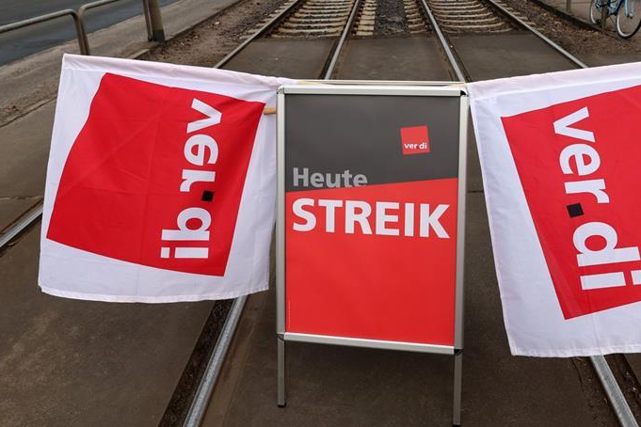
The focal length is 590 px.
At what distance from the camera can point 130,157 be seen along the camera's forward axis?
2976 millimetres

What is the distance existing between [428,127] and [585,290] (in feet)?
3.03

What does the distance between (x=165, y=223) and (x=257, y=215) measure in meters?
0.44

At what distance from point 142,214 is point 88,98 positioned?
63 centimetres

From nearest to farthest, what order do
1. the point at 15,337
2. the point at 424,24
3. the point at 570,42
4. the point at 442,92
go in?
the point at 442,92
the point at 15,337
the point at 570,42
the point at 424,24

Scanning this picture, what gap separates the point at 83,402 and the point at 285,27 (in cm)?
1037

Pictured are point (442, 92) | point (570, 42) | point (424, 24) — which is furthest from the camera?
point (424, 24)

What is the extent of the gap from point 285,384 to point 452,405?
0.75 m

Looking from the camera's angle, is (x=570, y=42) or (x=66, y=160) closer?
(x=66, y=160)

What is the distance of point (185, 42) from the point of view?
1110 centimetres

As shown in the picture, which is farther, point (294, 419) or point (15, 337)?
point (15, 337)

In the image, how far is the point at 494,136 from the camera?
2.38 meters

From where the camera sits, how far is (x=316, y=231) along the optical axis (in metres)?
2.63

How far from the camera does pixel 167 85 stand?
2864mm

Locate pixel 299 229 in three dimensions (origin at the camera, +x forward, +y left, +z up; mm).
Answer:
(2648, 83, -68)

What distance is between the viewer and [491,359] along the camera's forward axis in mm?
2869

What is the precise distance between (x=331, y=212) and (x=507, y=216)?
2.46ft

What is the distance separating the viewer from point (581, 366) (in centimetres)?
276

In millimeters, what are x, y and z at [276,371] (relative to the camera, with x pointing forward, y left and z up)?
(2943, 197, -747)

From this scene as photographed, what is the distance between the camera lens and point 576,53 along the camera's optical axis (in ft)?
29.0

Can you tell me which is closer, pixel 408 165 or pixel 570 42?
pixel 408 165

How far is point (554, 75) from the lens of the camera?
7.66 ft

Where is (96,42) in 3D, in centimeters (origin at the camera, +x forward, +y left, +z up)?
(1219, 440, 342)
